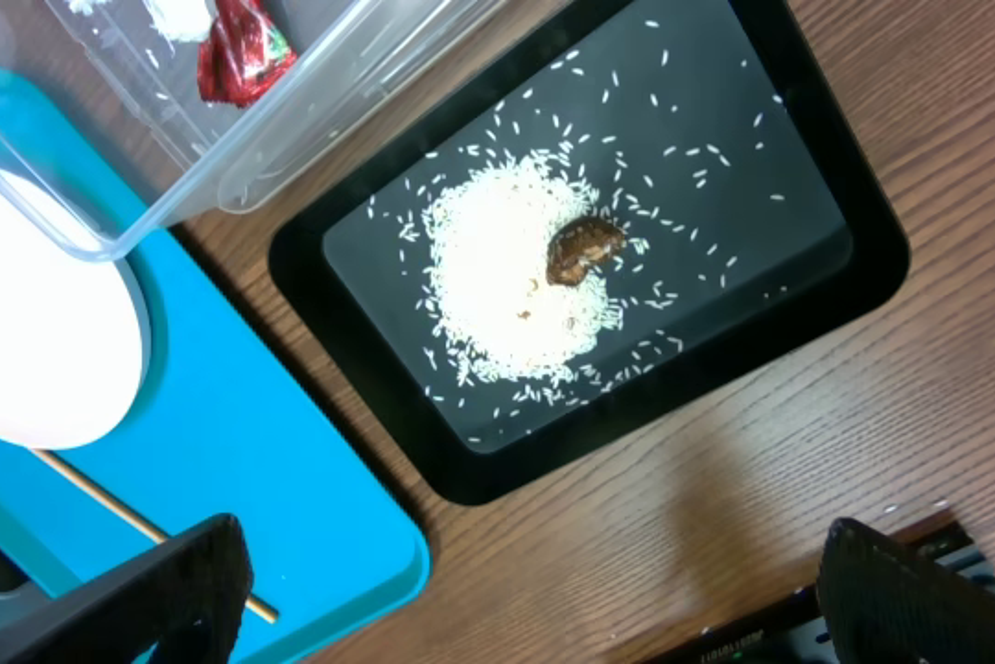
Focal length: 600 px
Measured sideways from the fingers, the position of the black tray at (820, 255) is 0.15 metres to the right.
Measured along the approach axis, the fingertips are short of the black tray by 0.22 metres.
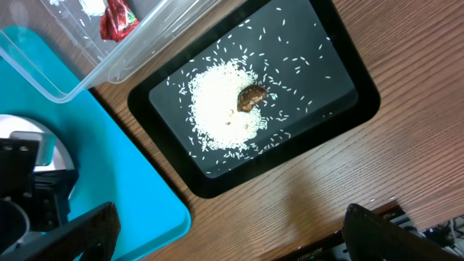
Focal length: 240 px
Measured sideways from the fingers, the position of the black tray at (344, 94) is 0.14 metres to the right.
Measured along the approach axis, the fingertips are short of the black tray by 0.22 metres.
